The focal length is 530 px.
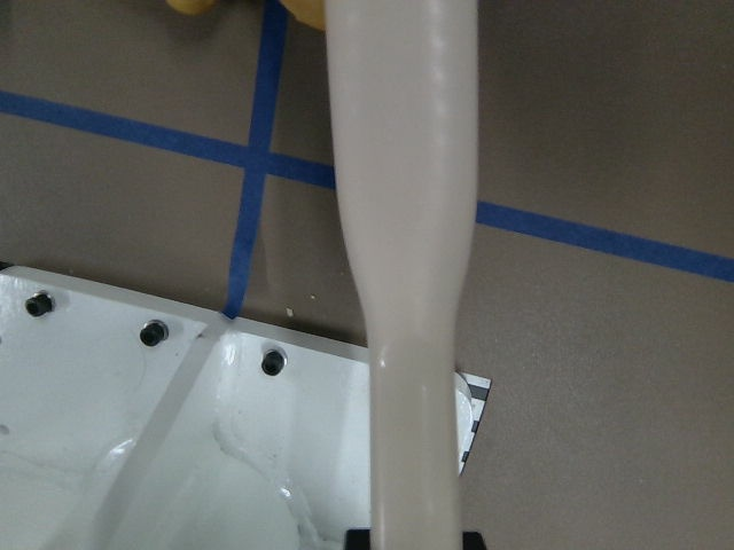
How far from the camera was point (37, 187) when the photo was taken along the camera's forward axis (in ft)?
0.840

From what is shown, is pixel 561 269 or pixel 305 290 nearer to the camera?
pixel 561 269

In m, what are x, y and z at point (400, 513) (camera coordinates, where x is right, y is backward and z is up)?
(0.007, -0.115, -0.052)

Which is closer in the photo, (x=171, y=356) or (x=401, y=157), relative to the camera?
(x=401, y=157)

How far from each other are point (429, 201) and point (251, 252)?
0.152 m

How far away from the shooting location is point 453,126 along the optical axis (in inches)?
4.62

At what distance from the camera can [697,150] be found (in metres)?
0.211

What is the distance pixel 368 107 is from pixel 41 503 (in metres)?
0.296

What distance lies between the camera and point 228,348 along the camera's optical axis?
253 millimetres

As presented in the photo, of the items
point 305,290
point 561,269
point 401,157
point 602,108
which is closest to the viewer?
point 401,157

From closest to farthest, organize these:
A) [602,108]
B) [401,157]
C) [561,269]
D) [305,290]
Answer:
1. [401,157]
2. [602,108]
3. [561,269]
4. [305,290]

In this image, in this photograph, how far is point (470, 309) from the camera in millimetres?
246

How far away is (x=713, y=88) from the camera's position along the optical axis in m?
0.203

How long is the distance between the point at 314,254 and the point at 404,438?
5.63 inches

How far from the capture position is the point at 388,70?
0.378 feet

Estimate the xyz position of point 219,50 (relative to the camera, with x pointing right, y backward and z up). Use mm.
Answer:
(-63, -223, 94)

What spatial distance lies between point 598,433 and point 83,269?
26.9 centimetres

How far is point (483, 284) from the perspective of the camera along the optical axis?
0.793ft

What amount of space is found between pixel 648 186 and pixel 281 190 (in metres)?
0.156

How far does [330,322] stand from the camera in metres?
0.259

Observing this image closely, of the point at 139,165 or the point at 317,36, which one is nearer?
the point at 317,36

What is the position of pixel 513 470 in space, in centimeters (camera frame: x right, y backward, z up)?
(7.5, -27.3, -10.2)

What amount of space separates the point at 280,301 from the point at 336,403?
0.057 meters
